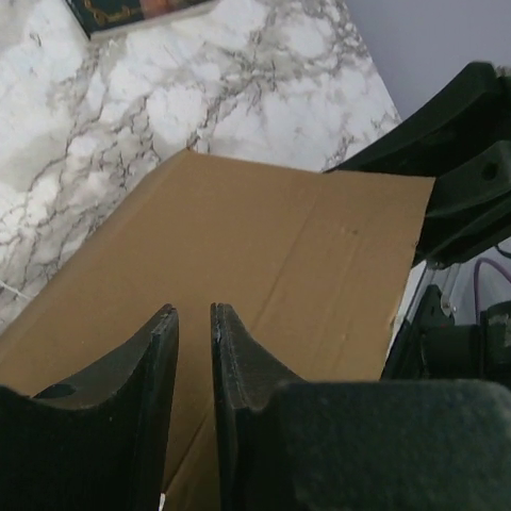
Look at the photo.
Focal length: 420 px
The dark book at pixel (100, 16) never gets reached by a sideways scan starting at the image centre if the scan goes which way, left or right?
right
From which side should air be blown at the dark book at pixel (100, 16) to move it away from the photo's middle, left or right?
right
